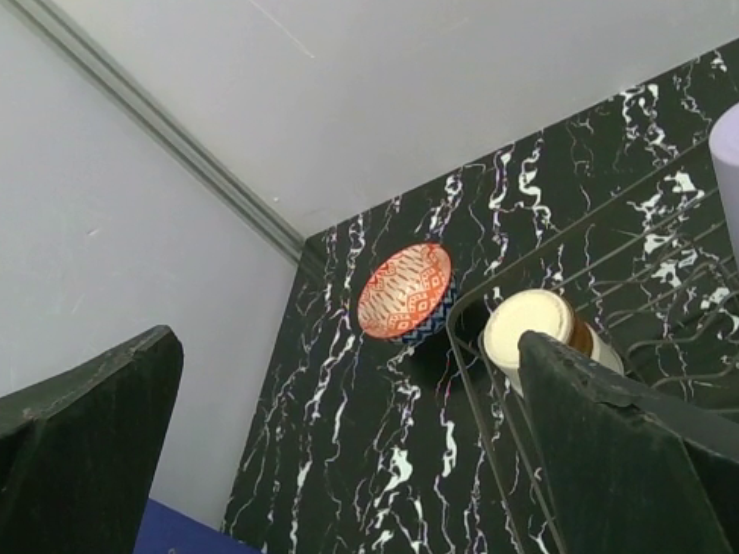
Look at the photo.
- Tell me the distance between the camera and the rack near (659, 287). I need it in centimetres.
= 48.8
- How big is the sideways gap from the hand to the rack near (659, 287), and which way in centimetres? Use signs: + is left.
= -25.2
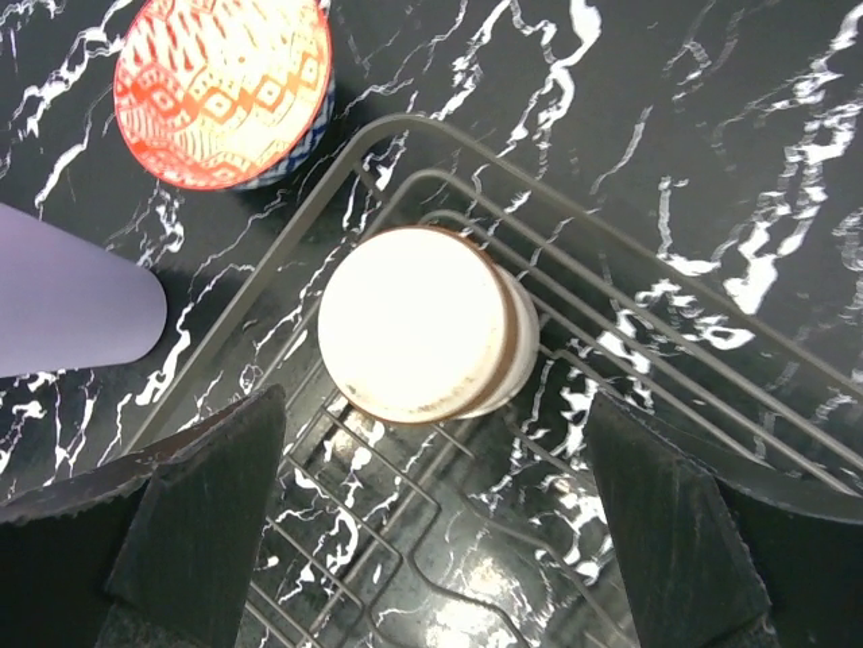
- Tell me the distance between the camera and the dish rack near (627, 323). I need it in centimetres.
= 26.6
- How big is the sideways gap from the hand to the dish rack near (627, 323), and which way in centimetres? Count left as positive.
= -9.8
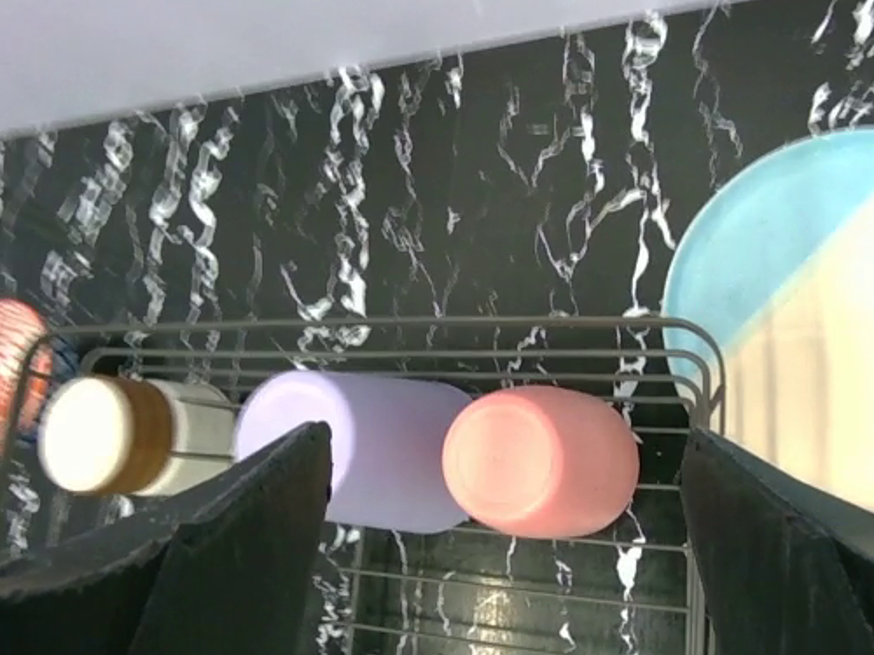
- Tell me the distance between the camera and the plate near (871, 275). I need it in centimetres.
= 36.0
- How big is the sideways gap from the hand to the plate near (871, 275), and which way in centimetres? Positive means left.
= -19.5
